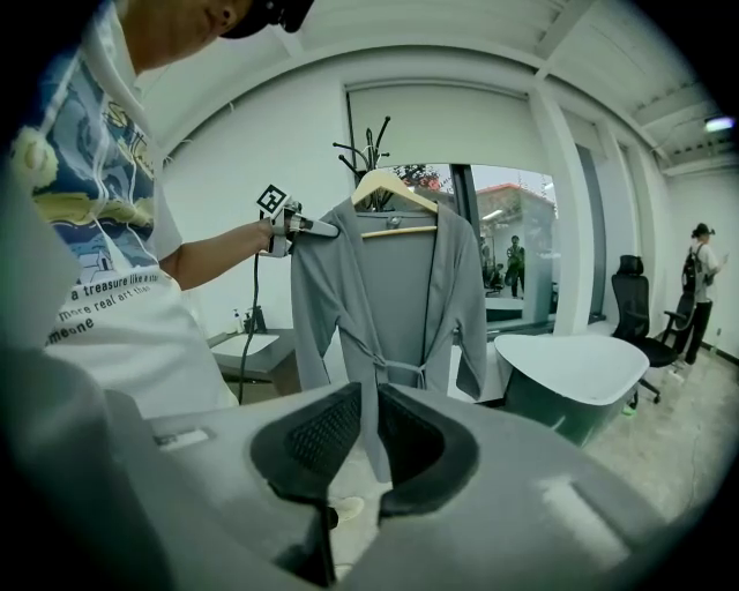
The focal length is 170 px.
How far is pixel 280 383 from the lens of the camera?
65.4 centimetres

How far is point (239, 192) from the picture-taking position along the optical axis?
969mm

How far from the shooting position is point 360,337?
392 millimetres

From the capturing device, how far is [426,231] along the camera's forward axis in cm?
39.3

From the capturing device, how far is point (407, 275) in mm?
410

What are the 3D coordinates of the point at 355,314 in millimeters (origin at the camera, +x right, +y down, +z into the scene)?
(-38, 45, 394)

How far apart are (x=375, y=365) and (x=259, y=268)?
1.04 m

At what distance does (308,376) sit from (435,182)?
1.32 meters

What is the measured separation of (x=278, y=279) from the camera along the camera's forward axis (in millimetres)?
1028

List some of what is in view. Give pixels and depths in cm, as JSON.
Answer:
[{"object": "robe", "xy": [388, 276], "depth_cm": 40.9}]

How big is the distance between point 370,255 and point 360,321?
15.5cm

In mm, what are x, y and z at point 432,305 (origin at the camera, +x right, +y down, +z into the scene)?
(146, 25, 405)

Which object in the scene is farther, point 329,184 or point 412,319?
point 329,184

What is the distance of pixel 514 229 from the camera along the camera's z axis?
103.2 cm

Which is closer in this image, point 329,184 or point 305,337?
point 305,337

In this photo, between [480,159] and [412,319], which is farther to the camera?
[480,159]

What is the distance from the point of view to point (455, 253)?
38.7 centimetres

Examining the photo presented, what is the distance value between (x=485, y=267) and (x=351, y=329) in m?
1.19
